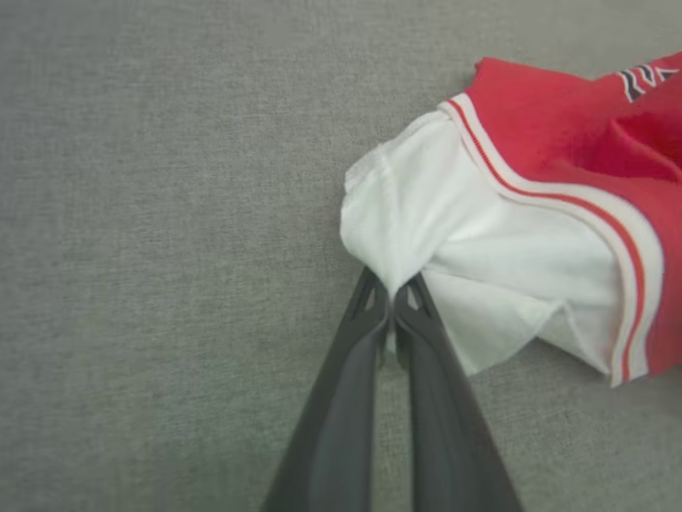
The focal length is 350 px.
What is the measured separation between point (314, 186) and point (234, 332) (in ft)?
0.225

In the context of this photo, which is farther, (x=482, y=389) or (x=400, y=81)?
(x=400, y=81)

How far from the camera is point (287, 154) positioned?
159mm

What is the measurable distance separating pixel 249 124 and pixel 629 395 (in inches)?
8.26

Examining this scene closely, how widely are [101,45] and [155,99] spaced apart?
0.046m

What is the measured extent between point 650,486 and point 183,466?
0.184 meters

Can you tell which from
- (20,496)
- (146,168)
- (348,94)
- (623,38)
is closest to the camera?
(20,496)

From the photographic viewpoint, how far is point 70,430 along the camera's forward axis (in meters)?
0.123

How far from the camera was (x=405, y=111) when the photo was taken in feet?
0.566

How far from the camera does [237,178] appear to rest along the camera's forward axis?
0.154 meters

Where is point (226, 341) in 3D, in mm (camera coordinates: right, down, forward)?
(-42, 32, 134)

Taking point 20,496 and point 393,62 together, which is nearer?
point 20,496

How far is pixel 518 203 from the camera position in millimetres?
122

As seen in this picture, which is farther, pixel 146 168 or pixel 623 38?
pixel 623 38

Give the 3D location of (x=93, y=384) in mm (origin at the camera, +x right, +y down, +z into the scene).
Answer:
(-85, 44, 128)

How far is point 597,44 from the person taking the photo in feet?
0.689

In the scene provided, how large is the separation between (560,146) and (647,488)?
0.153m

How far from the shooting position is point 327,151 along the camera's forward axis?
0.161m

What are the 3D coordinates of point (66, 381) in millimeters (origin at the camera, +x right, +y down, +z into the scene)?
(-95, 43, 127)

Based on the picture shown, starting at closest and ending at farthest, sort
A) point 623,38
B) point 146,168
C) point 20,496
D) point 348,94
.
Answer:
1. point 20,496
2. point 146,168
3. point 348,94
4. point 623,38

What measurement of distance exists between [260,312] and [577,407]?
0.445ft

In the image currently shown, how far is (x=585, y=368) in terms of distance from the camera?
0.138m

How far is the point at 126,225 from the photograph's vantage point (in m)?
0.145
